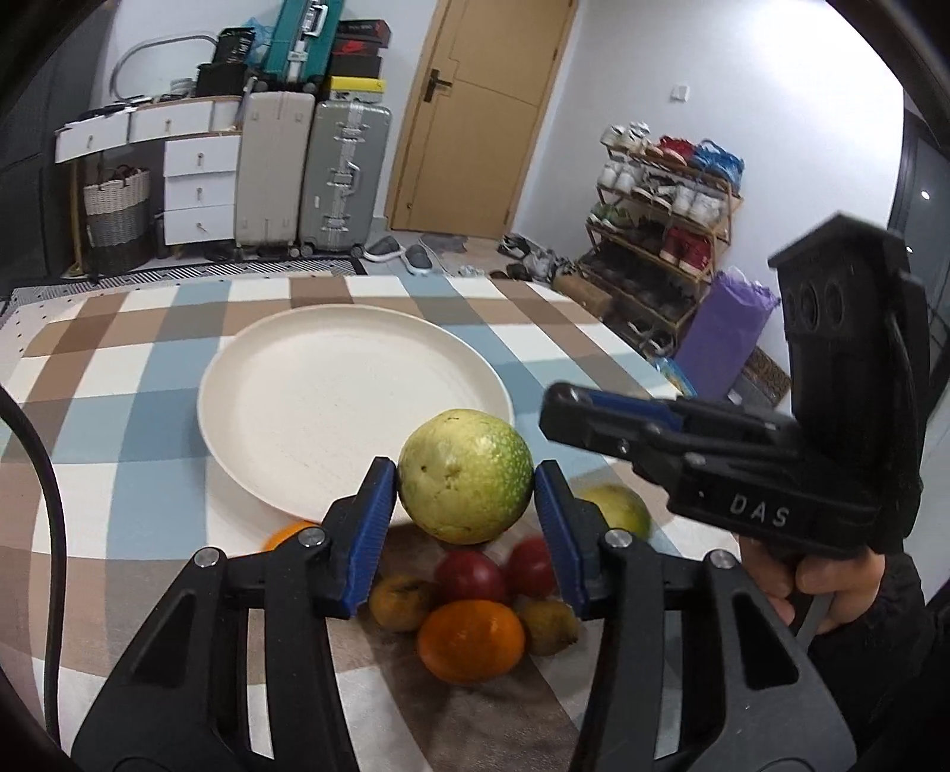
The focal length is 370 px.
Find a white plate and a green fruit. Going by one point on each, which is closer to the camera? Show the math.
White plate: at (314, 392), depth: about 23.2 cm
Green fruit: at (466, 470), depth: about 10.9 cm
Depths: 10.9 < 23.2
Closer: green fruit
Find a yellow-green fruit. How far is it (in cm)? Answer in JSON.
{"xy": [552, 625], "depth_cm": 12.3}
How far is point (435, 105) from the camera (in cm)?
171.5
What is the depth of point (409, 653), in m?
0.122
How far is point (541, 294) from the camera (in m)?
0.506
